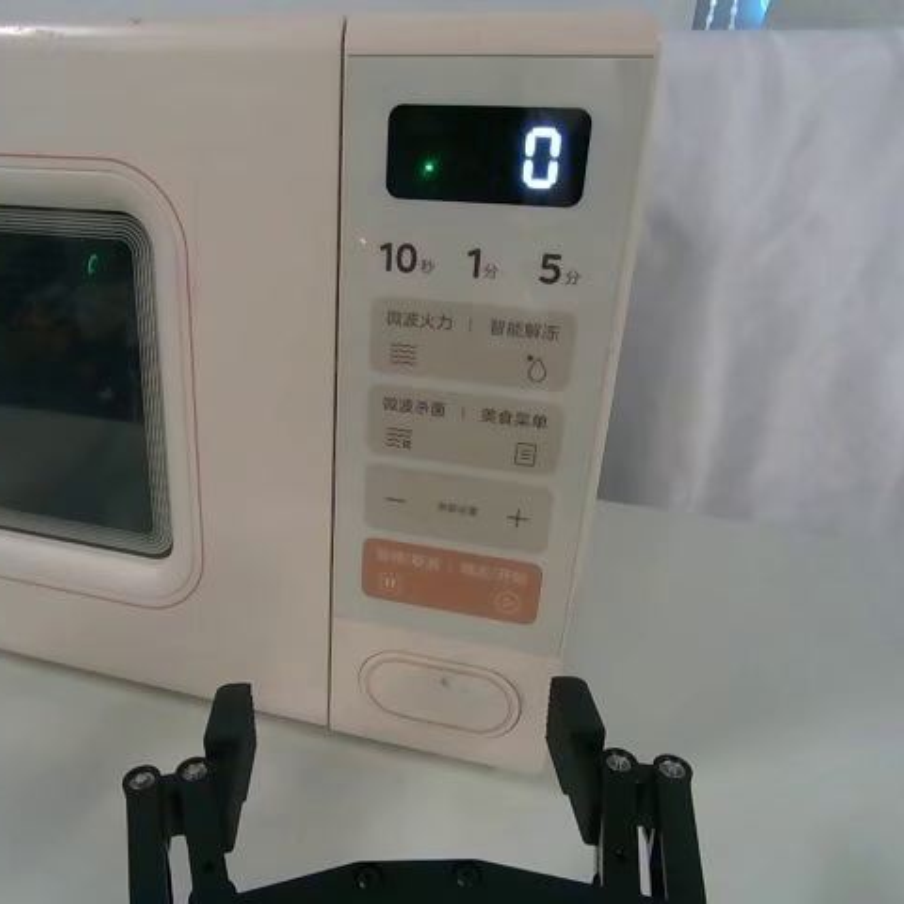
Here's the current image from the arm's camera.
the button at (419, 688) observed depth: 10.4 inches
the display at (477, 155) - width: 0.9 inches
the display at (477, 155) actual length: 2.0 inches
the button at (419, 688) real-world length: 2.2 inches
